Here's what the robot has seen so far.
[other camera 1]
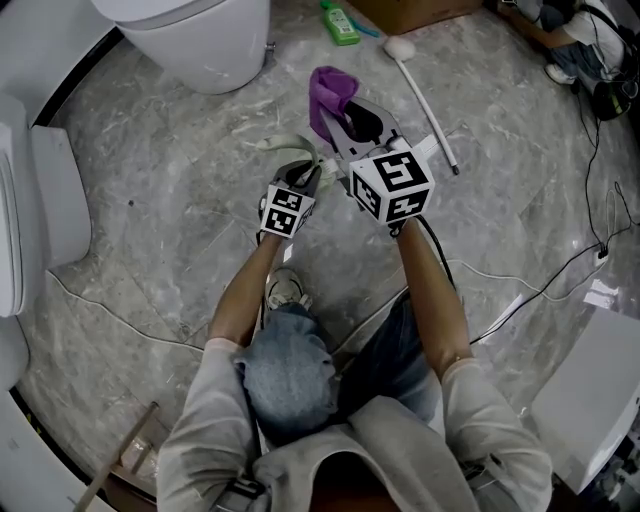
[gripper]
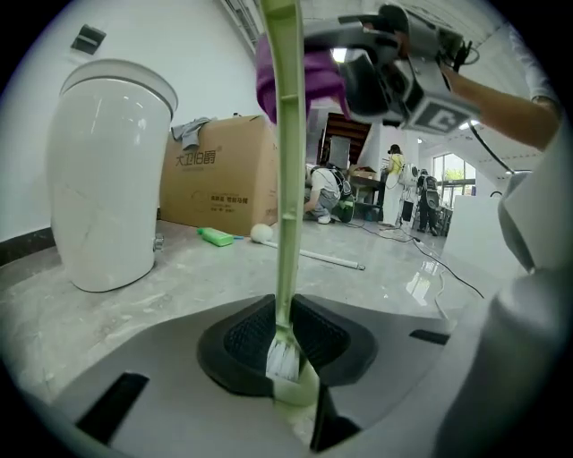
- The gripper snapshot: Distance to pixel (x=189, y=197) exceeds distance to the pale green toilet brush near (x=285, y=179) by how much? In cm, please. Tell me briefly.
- That's about 63.2 centimeters.
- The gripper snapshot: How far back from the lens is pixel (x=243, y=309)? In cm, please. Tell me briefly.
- Estimated at 6.1 centimeters.
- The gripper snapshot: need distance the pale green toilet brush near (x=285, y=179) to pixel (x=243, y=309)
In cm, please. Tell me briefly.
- My estimate is 6.9 centimeters.
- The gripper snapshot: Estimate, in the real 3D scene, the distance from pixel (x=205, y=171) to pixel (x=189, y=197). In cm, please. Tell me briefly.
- It comes to 19.1 centimeters.
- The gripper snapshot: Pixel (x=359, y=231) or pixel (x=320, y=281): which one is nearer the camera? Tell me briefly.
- The closer one is pixel (x=320, y=281).
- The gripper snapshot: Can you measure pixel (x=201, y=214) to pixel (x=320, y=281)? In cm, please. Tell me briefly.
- The distance is about 70.6 centimeters.
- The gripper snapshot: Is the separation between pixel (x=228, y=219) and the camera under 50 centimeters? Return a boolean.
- false
